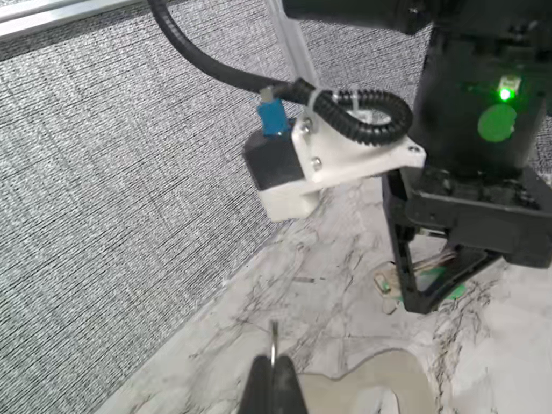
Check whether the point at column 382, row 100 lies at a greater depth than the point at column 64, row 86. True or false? False
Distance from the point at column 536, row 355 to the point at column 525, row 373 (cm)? 2.1
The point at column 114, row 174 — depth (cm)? 55.7
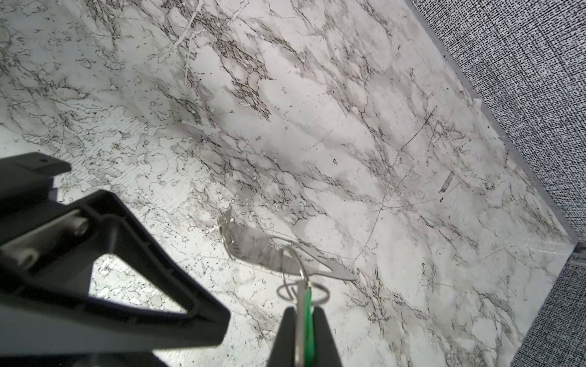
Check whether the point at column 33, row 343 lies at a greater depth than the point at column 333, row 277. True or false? False
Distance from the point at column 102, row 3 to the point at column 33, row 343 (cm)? 38.9
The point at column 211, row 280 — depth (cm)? 34.4
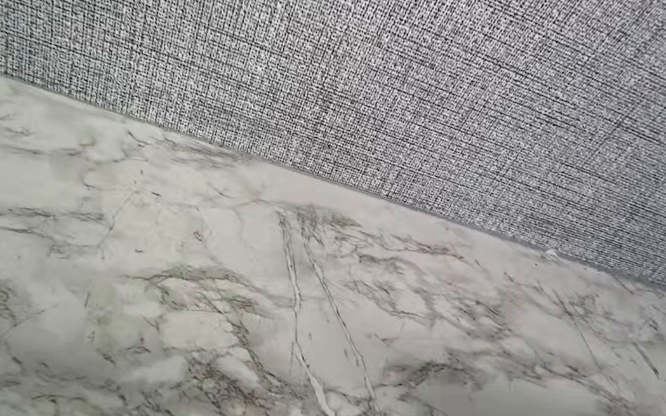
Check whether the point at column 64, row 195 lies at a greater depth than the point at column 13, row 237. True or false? True
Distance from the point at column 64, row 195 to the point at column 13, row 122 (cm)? 10.7
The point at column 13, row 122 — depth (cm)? 38.4
